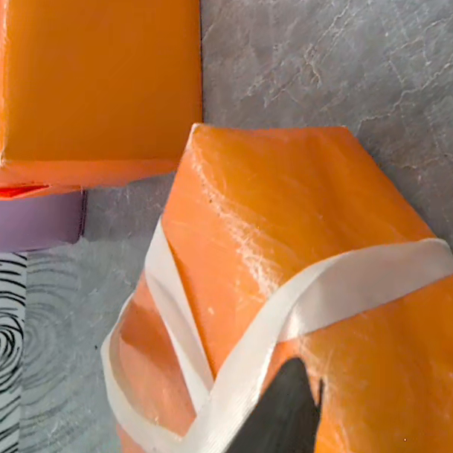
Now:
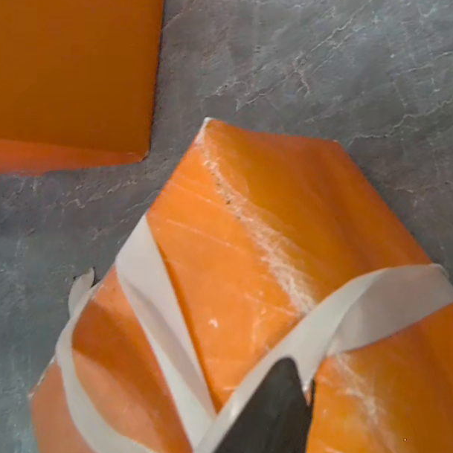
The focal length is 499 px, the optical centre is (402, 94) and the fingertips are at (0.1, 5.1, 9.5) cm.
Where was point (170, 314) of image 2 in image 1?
[183, 306]
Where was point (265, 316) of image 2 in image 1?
[242, 303]
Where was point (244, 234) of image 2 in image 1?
[223, 229]
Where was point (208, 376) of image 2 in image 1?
[210, 358]
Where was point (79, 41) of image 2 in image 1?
[125, 65]
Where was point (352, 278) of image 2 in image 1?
[314, 262]
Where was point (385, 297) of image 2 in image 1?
[352, 278]
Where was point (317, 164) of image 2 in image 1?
[309, 153]
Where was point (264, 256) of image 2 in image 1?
[238, 248]
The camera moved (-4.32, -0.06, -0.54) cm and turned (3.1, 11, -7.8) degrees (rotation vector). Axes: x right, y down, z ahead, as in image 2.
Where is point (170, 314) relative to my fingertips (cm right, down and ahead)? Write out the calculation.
In image 1: (183, 306)
Lens distortion: small
Without the rotation = (183, 306) rotated by (-3.1, -11, 7.8) degrees = (15, 323)
Parallax in x = 15 - 170 = -155 px
Pixels from centre = 15 - 402 = -387 px
Depth = (focal length * move right - pixels from centre * move ahead) / parallax = (499 * (-4.32) - (-387) * (-0.54)) / (-155) = (-2155.68 - 208.98) / (-155) = -2364.66 / (-155) = 15.3 cm
Right of the camera ≈ -7.1 cm
Down from the camera ≈ 6.3 cm
From the fingertips = (right, down, depth) - fingertips = (-7.1, 6.3, 15.3) - (0.1, 5.1, 9.5) = (-7.2, 1.2, 5.8) cm
Would closing now pinch that exact spot? no
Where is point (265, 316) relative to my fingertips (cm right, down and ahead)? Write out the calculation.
In image 1: (242, 303)
Lens distortion: small
Without the rotation = (242, 303) rotated by (-3.1, -11, 7.8) degrees = (89, 323)
Parallax in x = 89 - 265 = -176 px
Pixels from centre = 89 - 402 = -313 px
Depth = (focal length * move right - pixels from centre * move ahead) / parallax = (499 * (-4.32) - (-313) * (-0.54)) / (-176) = (-2155.68 - 169.02) / (-176) = -2324.7 / (-176) = 13.2 cm
Right of the camera ≈ -3.6 cm
Down from the camera ≈ 5.5 cm
From the fingertips = (right, down, depth) - fingertips = (-3.6, 5.5, 13.2) - (0.1, 5.1, 9.5) = (-3.7, 0.4, 3.7) cm
Would closing now pinch that exact spot? no
